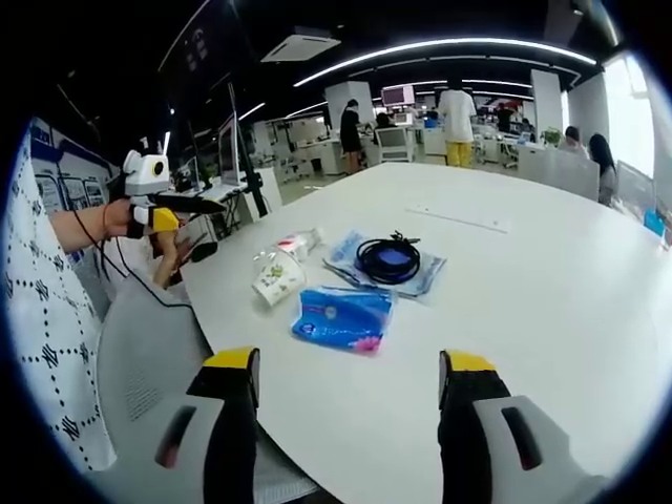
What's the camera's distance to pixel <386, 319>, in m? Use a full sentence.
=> In camera coordinates, pixel <386, 319> has a depth of 0.280 m.
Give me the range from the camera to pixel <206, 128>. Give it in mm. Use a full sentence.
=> In this image, the depth of pixel <206, 128> is roughly 3960 mm.
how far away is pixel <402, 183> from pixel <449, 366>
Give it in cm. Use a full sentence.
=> Pixel <402, 183> lies at a distance from pixel <449, 366> of about 82.5 cm.
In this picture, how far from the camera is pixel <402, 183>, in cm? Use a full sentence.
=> The z-distance from the camera to pixel <402, 183> is 81.6 cm.
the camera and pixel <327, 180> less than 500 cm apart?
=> Yes
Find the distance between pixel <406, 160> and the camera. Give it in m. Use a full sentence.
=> The depth of pixel <406, 160> is 2.857 m.
